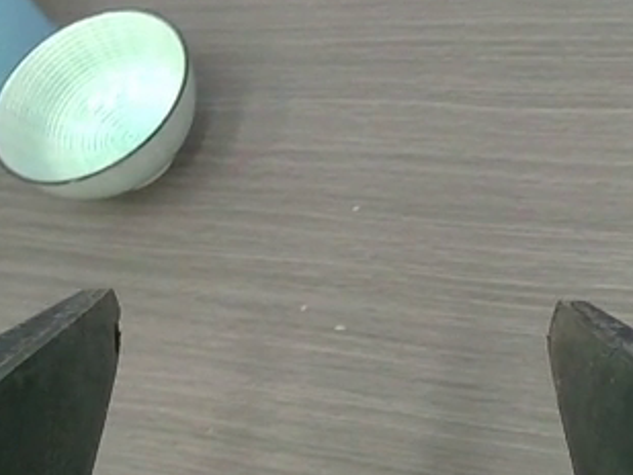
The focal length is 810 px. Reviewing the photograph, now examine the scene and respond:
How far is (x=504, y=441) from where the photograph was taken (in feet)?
1.067

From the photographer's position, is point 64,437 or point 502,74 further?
point 502,74

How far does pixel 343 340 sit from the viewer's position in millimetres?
368

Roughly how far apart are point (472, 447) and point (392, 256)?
0.098m

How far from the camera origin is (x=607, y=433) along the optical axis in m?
0.117

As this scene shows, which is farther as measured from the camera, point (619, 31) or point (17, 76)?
point (17, 76)

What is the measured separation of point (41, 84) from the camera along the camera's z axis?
0.443 m

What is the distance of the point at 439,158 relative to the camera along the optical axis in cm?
40.0

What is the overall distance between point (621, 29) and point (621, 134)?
66 mm

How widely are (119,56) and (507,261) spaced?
0.797 ft

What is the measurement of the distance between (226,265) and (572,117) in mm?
187

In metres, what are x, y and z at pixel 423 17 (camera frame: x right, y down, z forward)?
(0.061, -0.125, 0.450)

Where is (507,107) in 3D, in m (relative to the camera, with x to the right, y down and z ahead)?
(0.097, -0.066, 0.403)

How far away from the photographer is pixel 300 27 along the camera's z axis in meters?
0.473

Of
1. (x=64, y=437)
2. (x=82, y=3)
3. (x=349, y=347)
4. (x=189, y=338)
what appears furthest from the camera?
(x=82, y=3)

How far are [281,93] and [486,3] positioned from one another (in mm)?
125

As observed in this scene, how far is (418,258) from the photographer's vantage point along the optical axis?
37.7 cm

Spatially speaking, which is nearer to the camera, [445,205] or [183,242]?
[445,205]

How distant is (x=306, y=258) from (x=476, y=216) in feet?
0.279

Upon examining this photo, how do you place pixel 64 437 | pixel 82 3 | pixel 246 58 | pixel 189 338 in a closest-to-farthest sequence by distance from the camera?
pixel 64 437 → pixel 189 338 → pixel 246 58 → pixel 82 3

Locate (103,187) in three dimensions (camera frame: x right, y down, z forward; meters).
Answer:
(-0.104, -0.025, 0.397)

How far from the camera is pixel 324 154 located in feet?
1.387

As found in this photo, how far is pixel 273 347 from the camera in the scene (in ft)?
1.238
